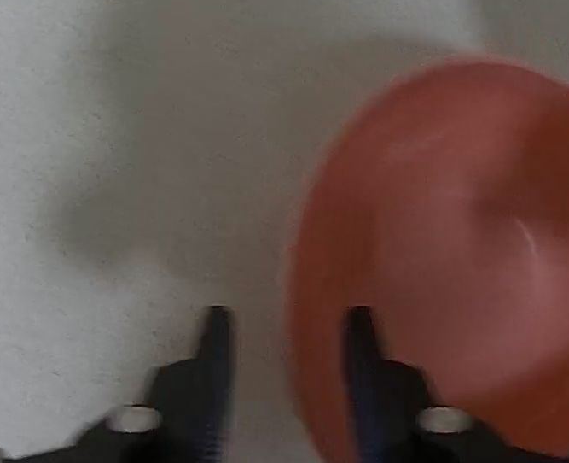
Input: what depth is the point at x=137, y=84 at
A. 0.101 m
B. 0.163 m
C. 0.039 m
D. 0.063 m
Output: B.
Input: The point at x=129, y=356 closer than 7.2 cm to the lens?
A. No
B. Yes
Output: A.
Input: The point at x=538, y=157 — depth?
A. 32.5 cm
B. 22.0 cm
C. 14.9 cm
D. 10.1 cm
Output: C.
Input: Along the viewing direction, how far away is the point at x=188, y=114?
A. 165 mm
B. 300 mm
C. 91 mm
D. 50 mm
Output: A.
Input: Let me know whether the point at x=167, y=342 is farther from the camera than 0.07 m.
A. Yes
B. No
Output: A.
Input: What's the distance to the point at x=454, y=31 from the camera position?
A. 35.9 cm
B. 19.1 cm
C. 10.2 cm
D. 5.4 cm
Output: B.
